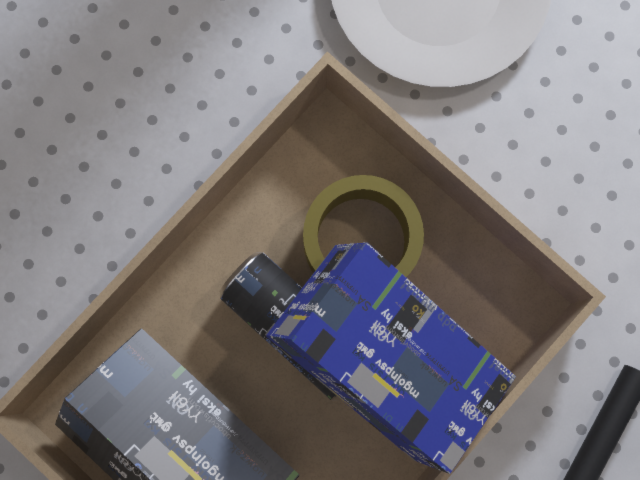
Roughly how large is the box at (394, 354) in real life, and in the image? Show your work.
Physical span ~ 17.6 cm
Endpoints: (307, 281), (481, 427)
Span in pixels = sqrt((481 - 307)**2 + (427 - 281)**2) = 227 px
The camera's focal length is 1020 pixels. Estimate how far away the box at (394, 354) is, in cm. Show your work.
Distance = focal length * physical span / span in pixels = 1020 * 17.6 / 227 = 79.1 cm
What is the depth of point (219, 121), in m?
0.910
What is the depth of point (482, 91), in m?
0.915
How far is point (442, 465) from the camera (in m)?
0.782
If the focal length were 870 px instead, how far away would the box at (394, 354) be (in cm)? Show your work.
Distance = focal length * physical span / span in pixels = 870 * 17.6 / 227 = 67.5 cm
